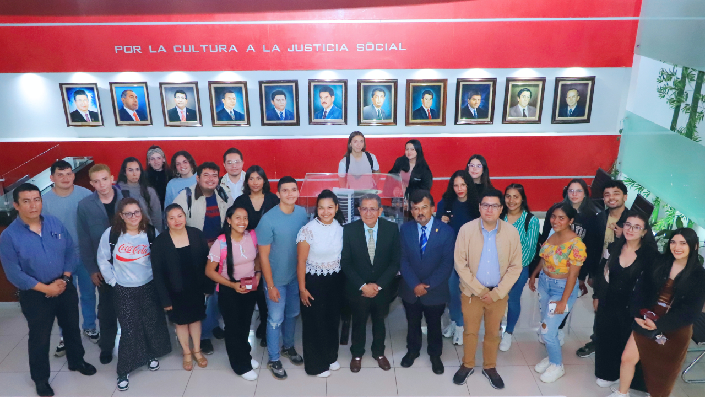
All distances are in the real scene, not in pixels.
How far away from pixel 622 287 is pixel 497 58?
438 cm

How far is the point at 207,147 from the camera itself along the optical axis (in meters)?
7.65

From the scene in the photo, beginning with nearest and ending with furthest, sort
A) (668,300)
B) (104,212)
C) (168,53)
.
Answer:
(668,300), (104,212), (168,53)

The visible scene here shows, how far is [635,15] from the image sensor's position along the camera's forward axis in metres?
7.19

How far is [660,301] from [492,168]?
167 inches

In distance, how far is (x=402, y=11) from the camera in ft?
23.4

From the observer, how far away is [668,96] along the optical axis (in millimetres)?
6105

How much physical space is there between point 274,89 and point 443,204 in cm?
362

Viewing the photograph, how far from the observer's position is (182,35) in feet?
23.5

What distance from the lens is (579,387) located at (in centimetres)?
436

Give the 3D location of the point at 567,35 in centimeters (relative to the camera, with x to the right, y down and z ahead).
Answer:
(312, -237, 725)

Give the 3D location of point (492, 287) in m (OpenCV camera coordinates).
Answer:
(1.17, 0.74, 4.14)

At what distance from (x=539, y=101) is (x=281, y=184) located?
508 cm

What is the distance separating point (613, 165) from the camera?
7832 mm

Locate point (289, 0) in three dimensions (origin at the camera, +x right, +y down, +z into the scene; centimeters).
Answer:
(-90, -282, 709)

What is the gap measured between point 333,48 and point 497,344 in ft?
15.7

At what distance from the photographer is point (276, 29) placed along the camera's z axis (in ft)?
23.6

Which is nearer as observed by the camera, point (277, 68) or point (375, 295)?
point (375, 295)

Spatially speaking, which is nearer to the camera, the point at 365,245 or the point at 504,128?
the point at 365,245

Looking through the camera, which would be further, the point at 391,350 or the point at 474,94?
the point at 474,94

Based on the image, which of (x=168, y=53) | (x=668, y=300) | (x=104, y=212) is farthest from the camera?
(x=168, y=53)

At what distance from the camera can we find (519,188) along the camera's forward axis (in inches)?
176

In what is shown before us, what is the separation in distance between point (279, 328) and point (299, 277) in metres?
0.58
